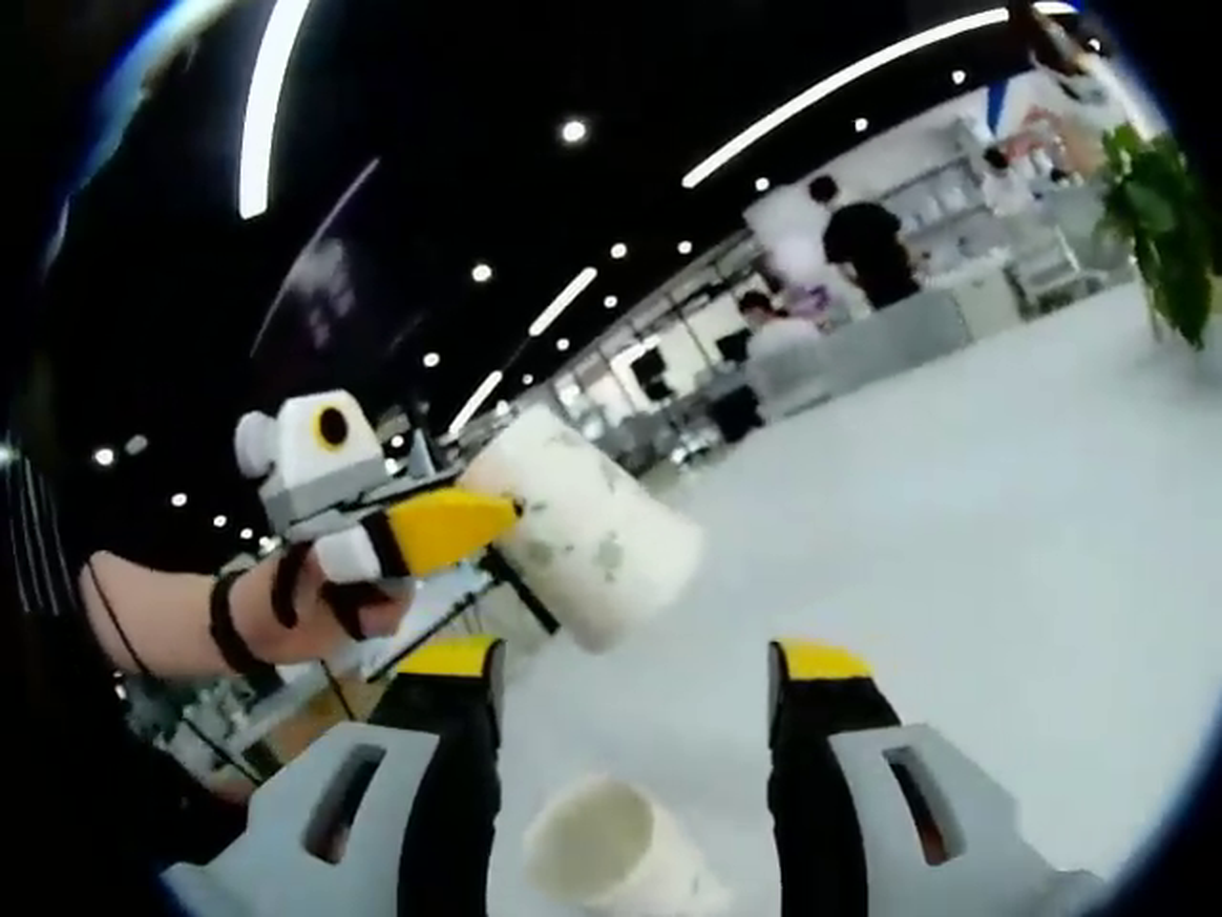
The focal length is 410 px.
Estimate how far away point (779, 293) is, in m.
2.754
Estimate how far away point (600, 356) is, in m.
5.914
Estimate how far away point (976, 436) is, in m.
0.414
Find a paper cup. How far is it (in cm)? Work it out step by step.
Pixel: (604, 554)
Edge pixels: (499, 437), (659, 609)
Span in pixels = √((659 - 499)² + (609 - 437)²) = 235 px
Real span ≈ 8.6 cm
Depth = focal length × real span / span in pixels = 410 × 8.6 / 235 = 15.0 cm
